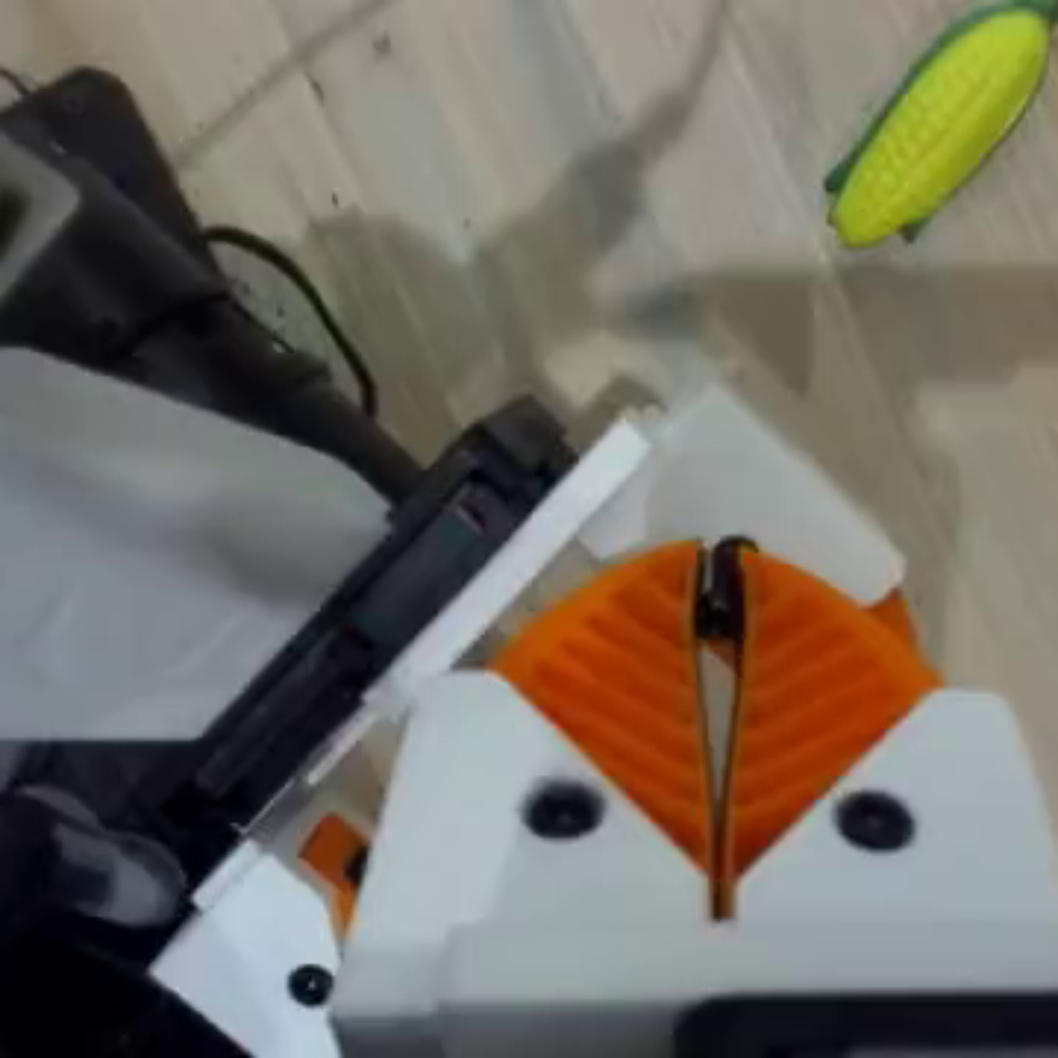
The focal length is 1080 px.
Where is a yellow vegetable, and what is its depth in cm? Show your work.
Pixel: (962, 98)
Edge pixels: (905, 82), (988, 153)
Span in the image = √((988 - 905)² + (153 - 82)²) = 109 px
Actual span ≈ 3.3 cm
Distance = focal length × actual span / span in the image = 1080 × 3.3 / 109 = 32.7 cm
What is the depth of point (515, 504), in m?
0.194
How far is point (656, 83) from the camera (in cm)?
35.8
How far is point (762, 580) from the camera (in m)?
0.167
